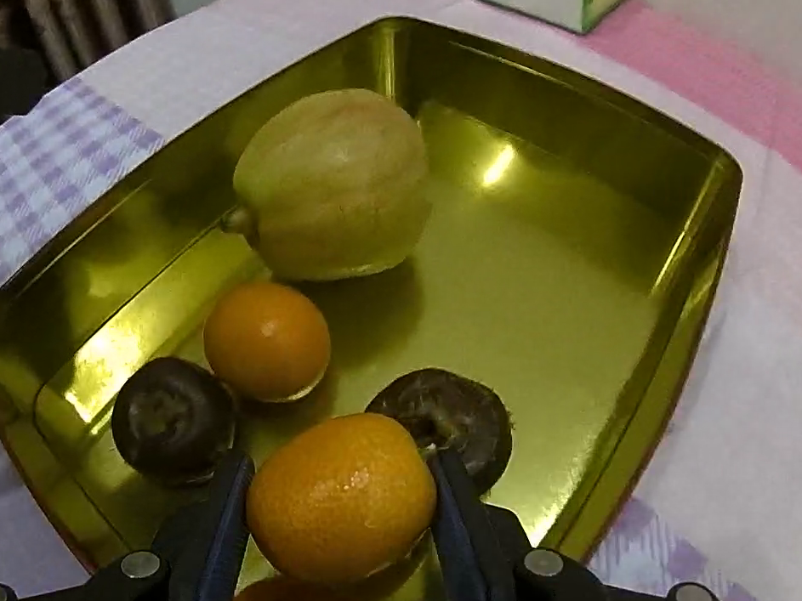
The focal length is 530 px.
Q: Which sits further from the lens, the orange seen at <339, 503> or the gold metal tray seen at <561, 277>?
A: the gold metal tray
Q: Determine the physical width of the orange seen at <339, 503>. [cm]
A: 3.7 centimeters
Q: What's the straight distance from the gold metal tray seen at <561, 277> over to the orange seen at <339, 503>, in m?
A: 0.132 meters
